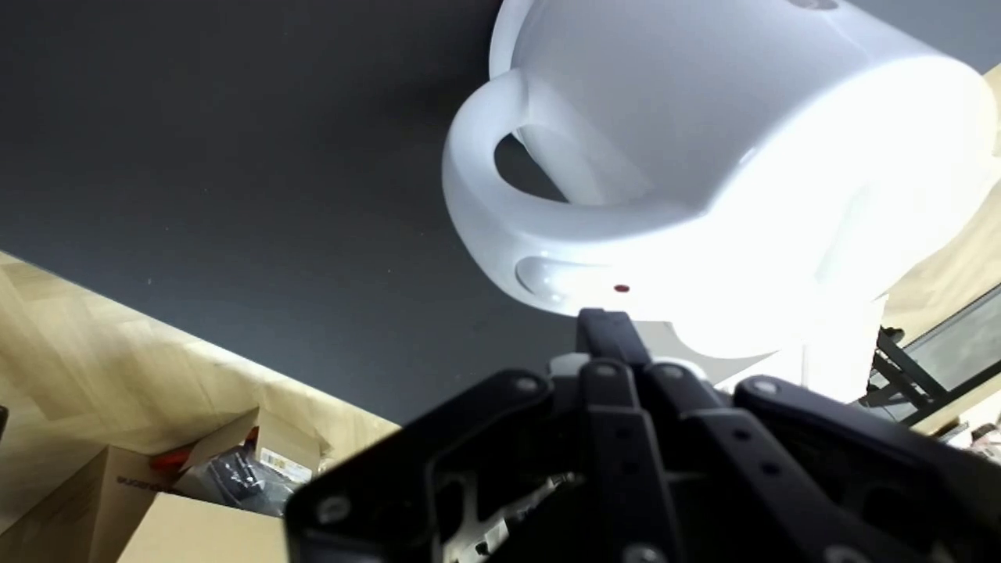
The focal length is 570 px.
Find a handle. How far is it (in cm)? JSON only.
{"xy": [485, 188], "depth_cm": 19.6}
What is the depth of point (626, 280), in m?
0.180
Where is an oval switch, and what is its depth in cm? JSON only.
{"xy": [551, 279], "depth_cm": 18.1}
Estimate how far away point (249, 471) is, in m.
1.436
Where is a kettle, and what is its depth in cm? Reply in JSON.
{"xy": [626, 102], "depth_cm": 20.2}
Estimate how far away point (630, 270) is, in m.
0.177
